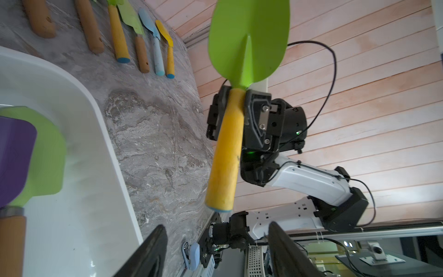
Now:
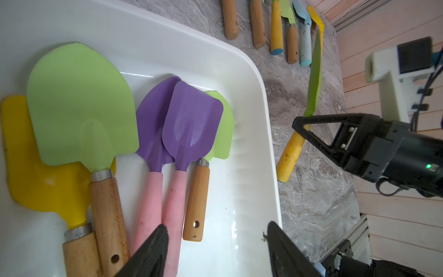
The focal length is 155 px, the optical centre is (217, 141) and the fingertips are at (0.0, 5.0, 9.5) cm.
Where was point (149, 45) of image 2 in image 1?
out of view
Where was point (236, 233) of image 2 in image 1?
[95, 269]
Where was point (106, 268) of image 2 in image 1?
out of view
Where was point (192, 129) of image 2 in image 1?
out of view
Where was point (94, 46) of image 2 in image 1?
out of view
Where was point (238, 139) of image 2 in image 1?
[74, 163]
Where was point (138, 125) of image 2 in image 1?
out of view
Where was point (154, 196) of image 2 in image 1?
out of view
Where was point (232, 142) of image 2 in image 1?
[66, 168]
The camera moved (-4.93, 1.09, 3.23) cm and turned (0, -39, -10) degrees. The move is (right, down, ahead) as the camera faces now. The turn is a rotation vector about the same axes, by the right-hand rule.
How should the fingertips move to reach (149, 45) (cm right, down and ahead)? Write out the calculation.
Match in image 1: out of view, so can't triangulate
Estimated depth ≈ 15.1 cm
Right of the camera ≈ -6.6 cm
Down from the camera ≈ -8.8 cm
From the fingertips = (right, down, depth) - fingertips = (-6.6, -8.8, 15.1) - (0.0, 5.0, 9.5) = (-6.6, -13.8, 5.6) cm
Would closing now pinch that exact spot? no
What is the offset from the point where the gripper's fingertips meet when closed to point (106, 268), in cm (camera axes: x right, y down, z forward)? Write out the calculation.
Match in image 1: out of view, so can't triangulate
Estimated depth ≈ 13.0 cm
Right of the camera ≈ -9.4 cm
Down from the camera ≈ 10.0 cm
From the fingertips = (right, down, depth) - fingertips = (-9.4, 10.0, 13.0) - (0.0, 5.0, 9.5) = (-9.4, 5.0, 3.5) cm
Would closing now pinch that exact spot? no
